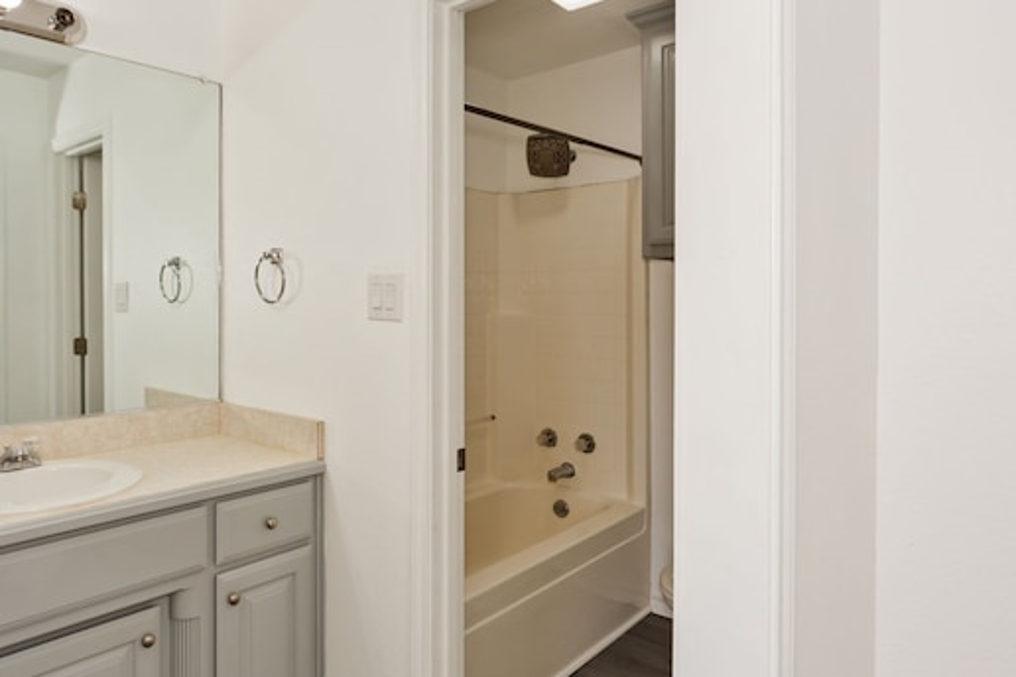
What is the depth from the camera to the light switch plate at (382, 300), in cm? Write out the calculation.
Opposite edges: (385, 273), (385, 321)
True size across the line of sight ≈ 11.9 cm
Apparent size = 321 - 273 = 48 px
Focal length ≈ 720 px
Distance = focal length × true size / apparent size = 720 × 11.9 / 48 = 178.5 cm
